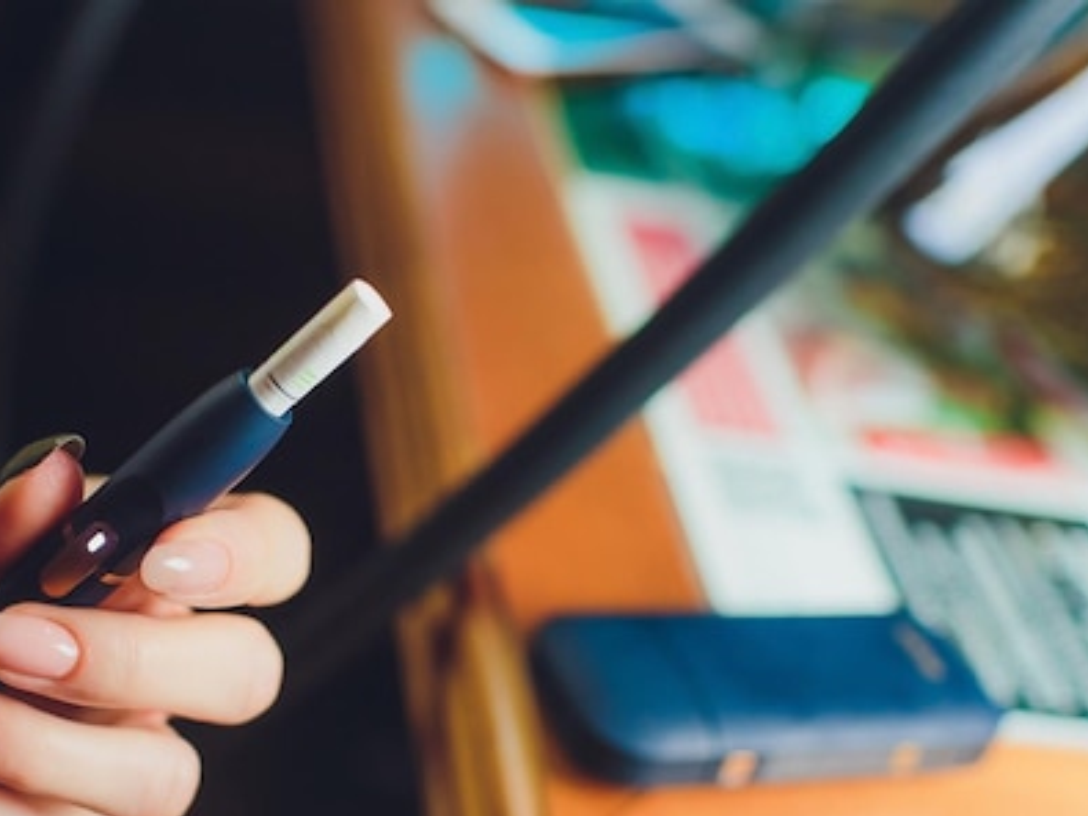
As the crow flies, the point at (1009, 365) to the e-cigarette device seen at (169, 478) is 32.5cm.
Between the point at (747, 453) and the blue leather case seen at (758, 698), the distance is 10.8cm.
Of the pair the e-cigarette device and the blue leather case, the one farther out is the blue leather case.
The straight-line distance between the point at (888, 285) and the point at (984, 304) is 2.9cm.
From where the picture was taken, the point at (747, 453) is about 60.5cm away.
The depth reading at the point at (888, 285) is 68.4cm.
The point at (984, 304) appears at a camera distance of 66.7cm.
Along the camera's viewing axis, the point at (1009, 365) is 65.9cm out.
